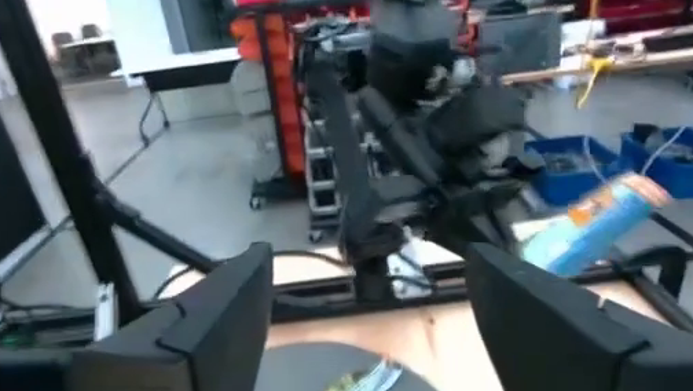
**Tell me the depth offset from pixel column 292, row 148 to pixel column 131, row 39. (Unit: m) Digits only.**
2.0

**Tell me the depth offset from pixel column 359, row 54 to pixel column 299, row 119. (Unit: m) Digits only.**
2.2

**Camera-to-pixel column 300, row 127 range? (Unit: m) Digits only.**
2.6

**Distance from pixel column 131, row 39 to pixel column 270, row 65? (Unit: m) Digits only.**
3.1

